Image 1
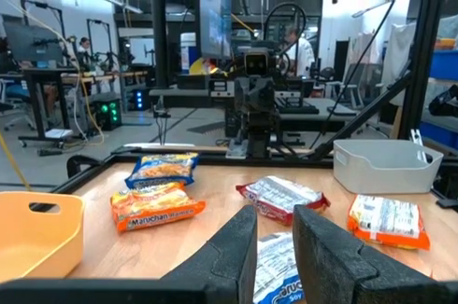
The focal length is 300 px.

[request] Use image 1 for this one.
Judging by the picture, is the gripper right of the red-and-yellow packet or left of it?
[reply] right
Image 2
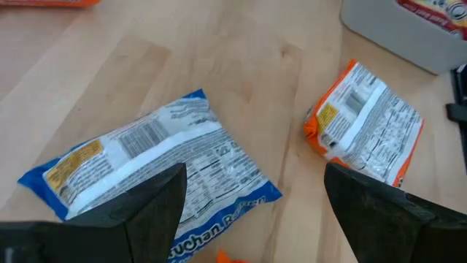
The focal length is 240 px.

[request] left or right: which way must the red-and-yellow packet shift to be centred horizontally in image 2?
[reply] left
